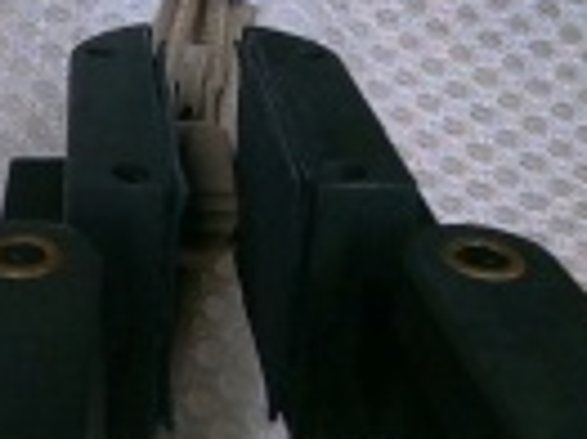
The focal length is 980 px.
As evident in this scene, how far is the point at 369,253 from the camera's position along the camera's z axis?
77 millimetres

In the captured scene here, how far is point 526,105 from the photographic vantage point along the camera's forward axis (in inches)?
5.01

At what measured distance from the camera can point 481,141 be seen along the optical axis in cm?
12.5

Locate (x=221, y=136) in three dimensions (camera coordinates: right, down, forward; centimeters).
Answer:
(-0.8, -0.9, 10.0)

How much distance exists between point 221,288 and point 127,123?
0.091ft

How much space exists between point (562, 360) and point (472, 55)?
0.070m

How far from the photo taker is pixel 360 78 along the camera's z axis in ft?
0.402

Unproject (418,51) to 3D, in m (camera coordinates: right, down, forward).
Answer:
(0.015, -0.021, 0.126)

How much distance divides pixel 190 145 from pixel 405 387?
35 mm

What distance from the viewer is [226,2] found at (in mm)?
121

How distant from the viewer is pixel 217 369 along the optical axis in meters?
0.107

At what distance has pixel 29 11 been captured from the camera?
0.116 metres

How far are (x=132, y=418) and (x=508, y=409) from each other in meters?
0.031

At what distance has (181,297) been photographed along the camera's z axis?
0.103 m

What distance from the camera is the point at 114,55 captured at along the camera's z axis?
0.089 metres

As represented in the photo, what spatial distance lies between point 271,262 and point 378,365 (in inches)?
0.46

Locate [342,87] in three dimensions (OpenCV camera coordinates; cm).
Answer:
(0.4, -1.2, 8.7)
